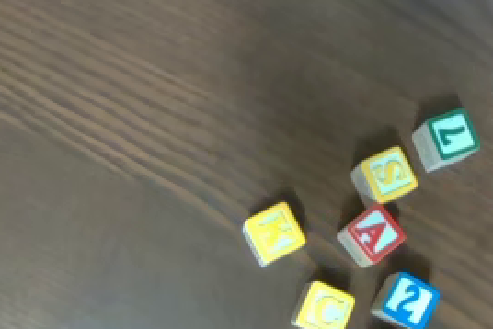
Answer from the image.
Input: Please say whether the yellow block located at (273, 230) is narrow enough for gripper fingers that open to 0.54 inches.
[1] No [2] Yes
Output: [1] No
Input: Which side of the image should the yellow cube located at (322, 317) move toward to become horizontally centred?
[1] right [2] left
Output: [2] left
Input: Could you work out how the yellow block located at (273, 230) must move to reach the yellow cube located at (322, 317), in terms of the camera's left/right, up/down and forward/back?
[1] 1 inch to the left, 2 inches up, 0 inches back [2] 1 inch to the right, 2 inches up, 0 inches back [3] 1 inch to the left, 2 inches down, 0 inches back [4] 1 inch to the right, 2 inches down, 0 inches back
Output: [4] 1 inch to the right, 2 inches down, 0 inches back
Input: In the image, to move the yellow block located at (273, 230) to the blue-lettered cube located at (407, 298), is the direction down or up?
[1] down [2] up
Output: [1] down
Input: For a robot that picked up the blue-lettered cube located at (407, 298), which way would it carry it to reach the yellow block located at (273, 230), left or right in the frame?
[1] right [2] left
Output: [2] left
